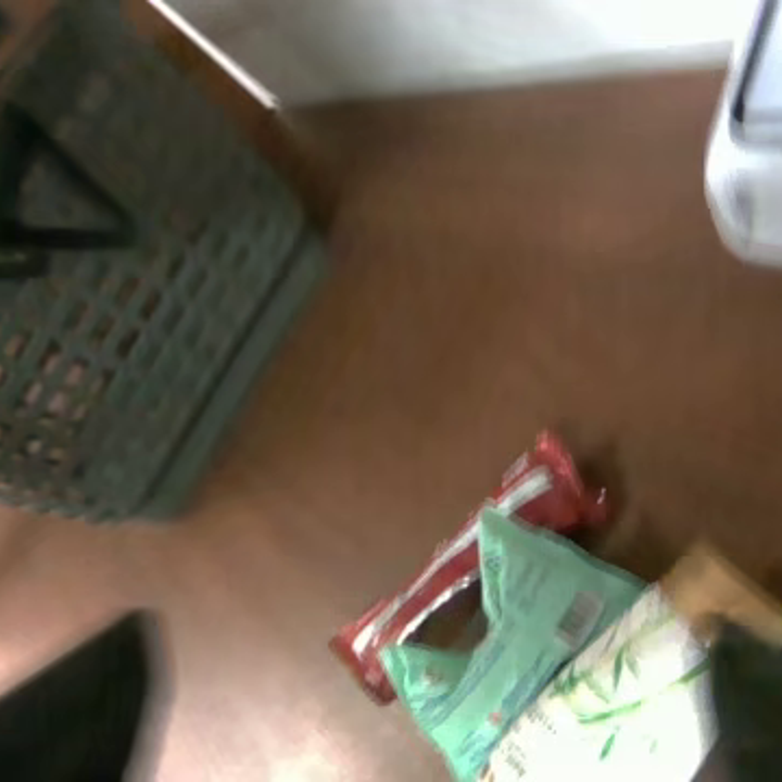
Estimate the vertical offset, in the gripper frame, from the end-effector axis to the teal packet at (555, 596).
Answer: down: 5.5 inches
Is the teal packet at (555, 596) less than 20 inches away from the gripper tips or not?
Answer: yes
